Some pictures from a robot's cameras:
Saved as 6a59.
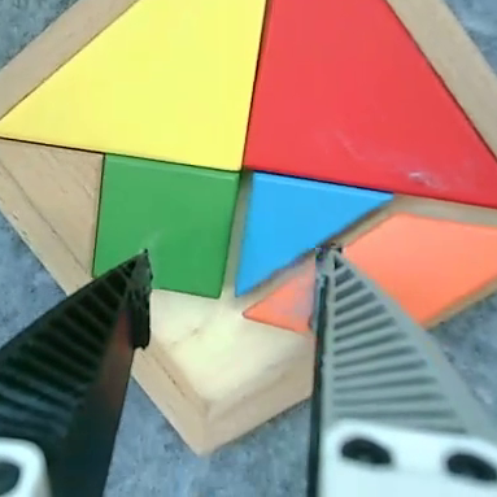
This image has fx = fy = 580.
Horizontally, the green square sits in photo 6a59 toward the left.
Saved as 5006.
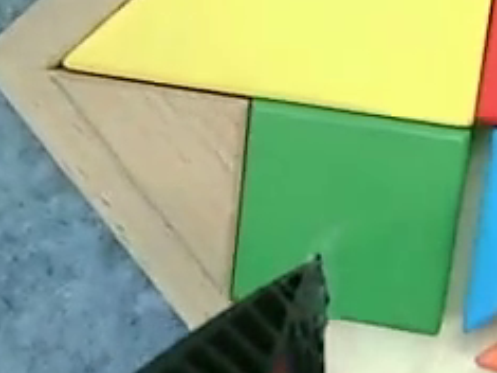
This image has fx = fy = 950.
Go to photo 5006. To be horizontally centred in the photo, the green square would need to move left.
